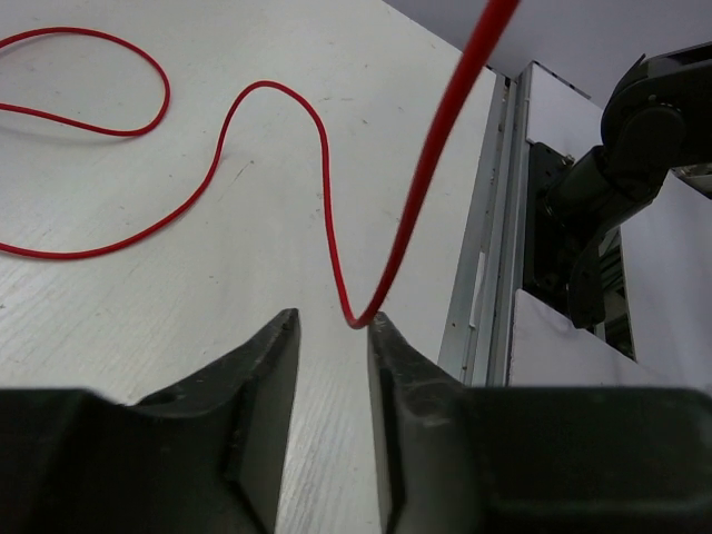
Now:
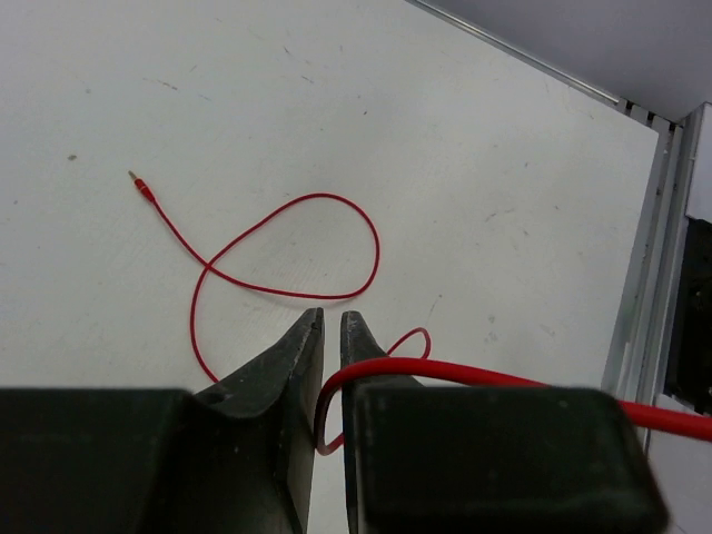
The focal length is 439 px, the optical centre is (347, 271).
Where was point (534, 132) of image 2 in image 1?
[375, 43]
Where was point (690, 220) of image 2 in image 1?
[530, 145]
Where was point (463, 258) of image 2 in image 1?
[286, 130]
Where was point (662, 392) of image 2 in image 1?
[521, 289]
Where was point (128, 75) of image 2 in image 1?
out of view
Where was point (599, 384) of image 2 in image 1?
[452, 277]
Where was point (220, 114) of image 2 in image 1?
out of view
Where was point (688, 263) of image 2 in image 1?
[533, 177]
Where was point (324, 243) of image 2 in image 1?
[84, 79]
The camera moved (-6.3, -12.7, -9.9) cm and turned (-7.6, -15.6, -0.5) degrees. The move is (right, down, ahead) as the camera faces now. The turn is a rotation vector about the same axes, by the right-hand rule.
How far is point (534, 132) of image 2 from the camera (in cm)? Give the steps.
Match in image 1: (375, 43)
Lens distortion: small
With the camera's turn undone = (375, 43) rotated by (7.6, 15.6, 0.5) degrees = (511, -54)
Shift in y = -54 − 132 = -186 px
Pixels from centre = -54 − 271 = -325 px
Depth = (focal length × move down − pixels from centre × move ahead) / shift = (439 × (-12.7) − (-325) × (-9.9)) / (-186) = (-5575.3 − 3217.5) / (-186) = -8792.8 / (-186) = 47.3 cm
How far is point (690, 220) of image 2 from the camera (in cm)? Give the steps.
Match in image 1: (530, 145)
Lens distortion: small
With the camera's turn undone = (530, 145) rotated by (7.6, 15.6, 0.5) degrees = (711, 51)
Shift in y = 51 − 220 = -169 px
Pixels from centre = 51 − 271 = -220 px
Depth = (focal length × move down − pixels from centre × move ahead) / shift = (439 × (-12.7) − (-220) × (-9.9)) / (-169) = (-5575.3 − 2178) / (-169) = -7753.3 / (-169) = 45.9 cm
